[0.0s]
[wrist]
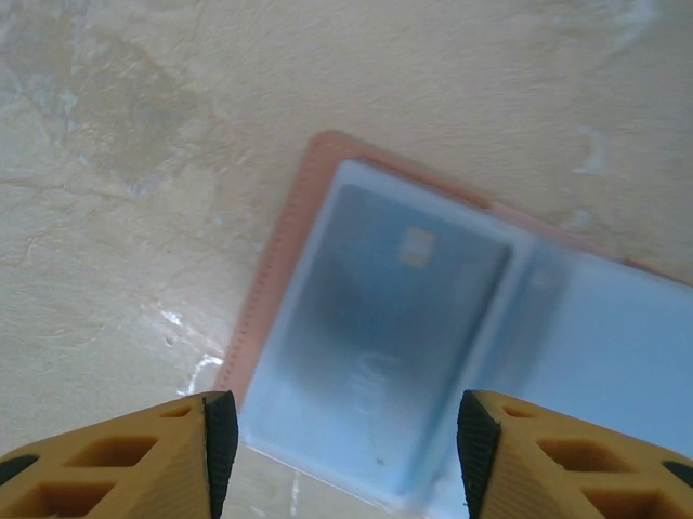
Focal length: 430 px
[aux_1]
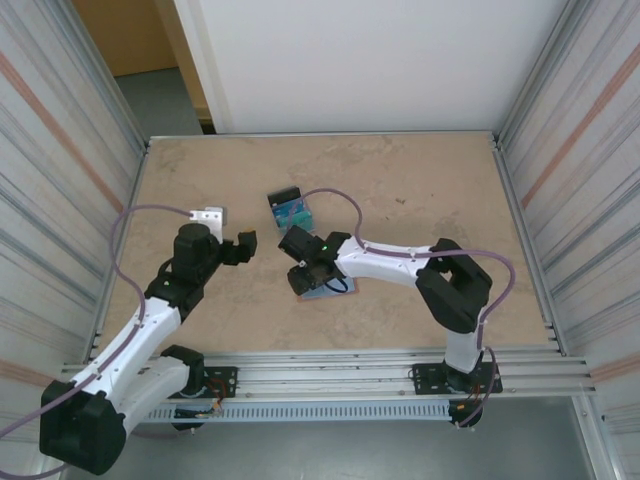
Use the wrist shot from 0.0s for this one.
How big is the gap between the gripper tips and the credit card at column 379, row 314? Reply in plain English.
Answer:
The credit card at column 379, row 314 lies roughly 4.1 centimeters from the fingertips.
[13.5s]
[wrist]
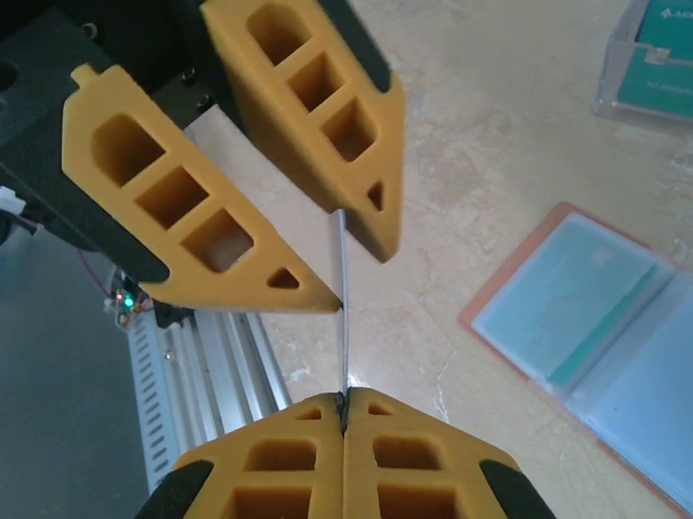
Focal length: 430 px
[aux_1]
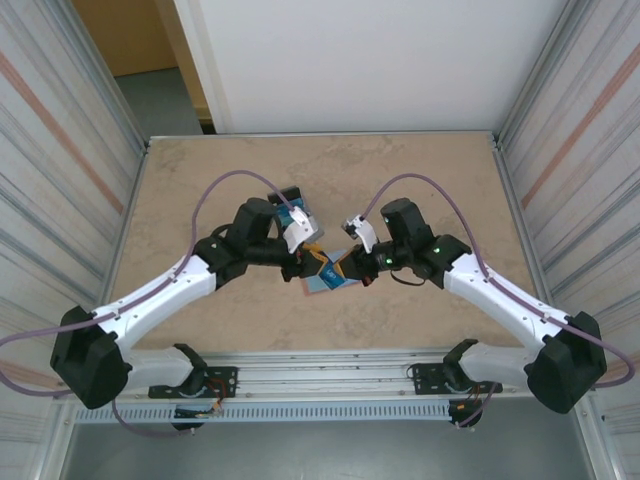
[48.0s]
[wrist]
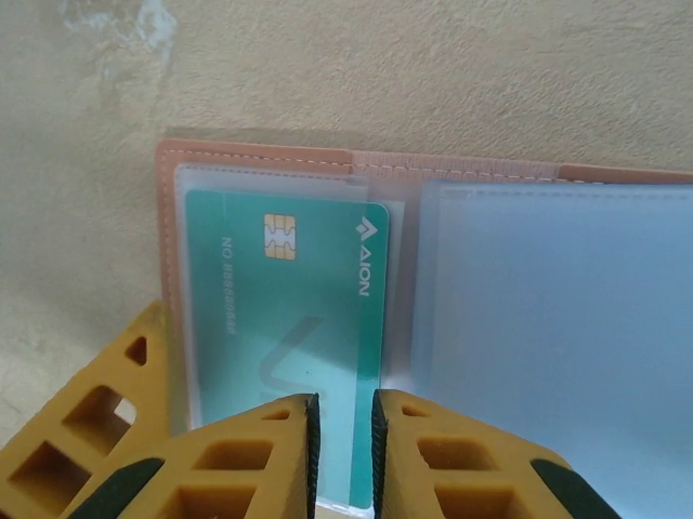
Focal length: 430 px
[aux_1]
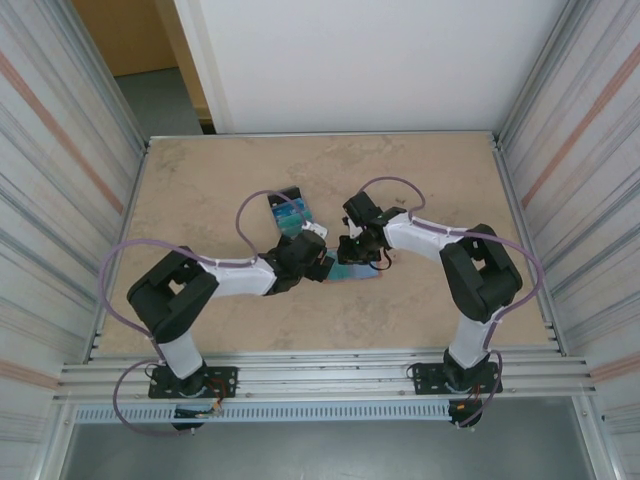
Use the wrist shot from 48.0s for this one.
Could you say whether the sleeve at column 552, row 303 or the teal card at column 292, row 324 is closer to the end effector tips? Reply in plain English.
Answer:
From the fingertips, the nearer of the sleeve at column 552, row 303 and the teal card at column 292, row 324 is the teal card.
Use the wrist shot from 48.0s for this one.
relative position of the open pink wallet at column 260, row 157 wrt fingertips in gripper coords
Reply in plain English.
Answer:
The fingertips will meet the open pink wallet at column 260, row 157 after a gripper-frame move of 2.3 centimeters left, 4.6 centimeters up and 4.2 centimeters forward.
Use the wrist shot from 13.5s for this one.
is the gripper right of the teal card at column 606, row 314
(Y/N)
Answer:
N
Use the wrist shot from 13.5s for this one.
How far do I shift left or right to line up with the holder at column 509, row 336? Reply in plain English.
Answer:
To be in line with the holder at column 509, row 336, the fingertips should slide 9.7 centimeters right.
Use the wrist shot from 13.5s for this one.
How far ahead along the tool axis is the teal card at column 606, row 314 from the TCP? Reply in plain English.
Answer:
Looking down the gripper's axis, the fingertips are behind the teal card at column 606, row 314 by 12.9 centimeters.
